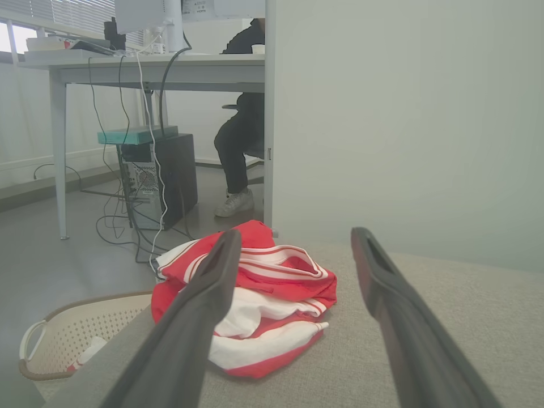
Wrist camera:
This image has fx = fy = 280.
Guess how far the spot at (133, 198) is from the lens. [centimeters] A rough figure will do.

I'd estimate 136 centimeters.

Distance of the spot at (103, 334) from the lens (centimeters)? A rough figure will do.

I'd estimate 76 centimeters.

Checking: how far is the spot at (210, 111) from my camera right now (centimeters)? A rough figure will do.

About 299 centimeters.

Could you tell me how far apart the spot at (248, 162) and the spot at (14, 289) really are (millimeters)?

It comes to 1521 millimeters.

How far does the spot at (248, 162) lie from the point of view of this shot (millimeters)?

Around 2222 millimeters.

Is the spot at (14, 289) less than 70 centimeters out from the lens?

no

